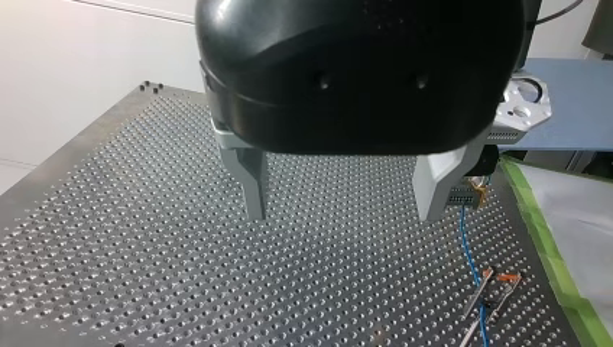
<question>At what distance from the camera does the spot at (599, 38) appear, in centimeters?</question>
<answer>136.3 cm.</answer>
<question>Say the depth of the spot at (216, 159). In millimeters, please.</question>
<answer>It's about 775 mm away.</answer>
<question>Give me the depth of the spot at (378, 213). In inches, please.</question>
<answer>28.5 in.</answer>
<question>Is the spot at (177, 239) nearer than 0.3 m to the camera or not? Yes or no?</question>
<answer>No</answer>
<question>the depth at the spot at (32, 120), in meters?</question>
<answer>About 1.599 m.</answer>
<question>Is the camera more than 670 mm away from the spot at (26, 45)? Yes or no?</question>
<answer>Yes</answer>
